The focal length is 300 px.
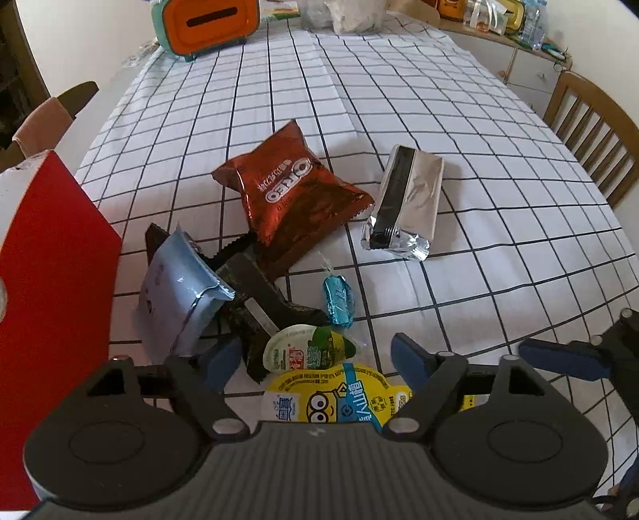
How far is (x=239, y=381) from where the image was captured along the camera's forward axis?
16.3cm

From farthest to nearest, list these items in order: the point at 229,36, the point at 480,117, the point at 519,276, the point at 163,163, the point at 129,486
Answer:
the point at 229,36 → the point at 480,117 → the point at 163,163 → the point at 519,276 → the point at 129,486

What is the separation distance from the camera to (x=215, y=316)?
0.181 meters

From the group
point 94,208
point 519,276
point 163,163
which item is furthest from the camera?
point 163,163

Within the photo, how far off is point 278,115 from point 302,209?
0.174 meters

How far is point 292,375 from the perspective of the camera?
0.152 metres

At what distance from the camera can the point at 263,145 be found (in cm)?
19.8

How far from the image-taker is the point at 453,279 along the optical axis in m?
0.195

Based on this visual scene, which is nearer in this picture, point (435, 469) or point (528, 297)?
point (435, 469)

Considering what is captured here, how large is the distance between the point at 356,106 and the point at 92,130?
1.298 feet

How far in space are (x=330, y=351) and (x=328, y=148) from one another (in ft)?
0.627

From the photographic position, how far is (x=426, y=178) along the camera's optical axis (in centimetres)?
21.7

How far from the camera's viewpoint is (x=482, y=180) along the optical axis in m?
0.247

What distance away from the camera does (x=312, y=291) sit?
0.633ft

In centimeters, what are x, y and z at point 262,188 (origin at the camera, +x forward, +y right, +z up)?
(19.1, -3.6, 5.2)

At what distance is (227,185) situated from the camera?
0.723ft

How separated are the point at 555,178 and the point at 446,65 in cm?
29.4

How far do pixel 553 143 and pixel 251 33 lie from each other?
55.8cm

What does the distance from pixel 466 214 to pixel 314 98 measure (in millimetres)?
225

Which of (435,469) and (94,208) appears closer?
(435,469)

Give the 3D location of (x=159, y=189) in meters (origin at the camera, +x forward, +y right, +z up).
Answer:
(0.247, -0.147, 0.073)

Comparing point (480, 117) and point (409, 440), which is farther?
point (480, 117)

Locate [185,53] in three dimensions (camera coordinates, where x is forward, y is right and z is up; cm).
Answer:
(40.2, -24.0, 39.0)
